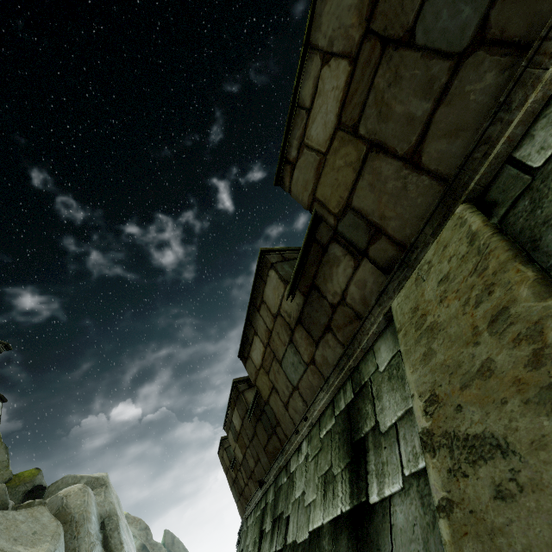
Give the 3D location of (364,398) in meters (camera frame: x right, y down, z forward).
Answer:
(0.66, 0.91, 2.05)

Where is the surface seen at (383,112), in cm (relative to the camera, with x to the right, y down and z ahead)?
(75, -115, 194)

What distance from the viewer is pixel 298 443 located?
138 inches

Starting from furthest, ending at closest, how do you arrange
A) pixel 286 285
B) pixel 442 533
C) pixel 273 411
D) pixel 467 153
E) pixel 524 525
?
pixel 273 411, pixel 286 285, pixel 467 153, pixel 442 533, pixel 524 525

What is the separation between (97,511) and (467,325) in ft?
80.6

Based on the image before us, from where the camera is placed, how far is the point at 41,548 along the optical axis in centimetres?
1157

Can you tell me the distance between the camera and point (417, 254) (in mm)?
1874

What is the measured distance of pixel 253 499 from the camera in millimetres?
6500

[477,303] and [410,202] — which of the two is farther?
[410,202]

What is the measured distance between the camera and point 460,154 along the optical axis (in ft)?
5.20

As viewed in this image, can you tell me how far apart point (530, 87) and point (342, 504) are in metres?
2.67

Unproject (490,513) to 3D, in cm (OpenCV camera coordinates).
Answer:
(65, 72, 84)

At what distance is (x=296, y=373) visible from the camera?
12.1ft

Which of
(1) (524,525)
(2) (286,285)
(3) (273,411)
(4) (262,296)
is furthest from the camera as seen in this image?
(3) (273,411)

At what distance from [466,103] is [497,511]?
6.01 ft

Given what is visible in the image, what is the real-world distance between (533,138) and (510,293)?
66cm

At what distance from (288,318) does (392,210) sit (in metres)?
2.01

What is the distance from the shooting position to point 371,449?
181 centimetres

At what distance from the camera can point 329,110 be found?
7.68ft

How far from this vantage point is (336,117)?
2.30m

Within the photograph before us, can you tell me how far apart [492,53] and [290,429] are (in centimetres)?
451

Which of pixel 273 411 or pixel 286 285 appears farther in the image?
pixel 273 411

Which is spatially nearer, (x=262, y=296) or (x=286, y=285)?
(x=286, y=285)
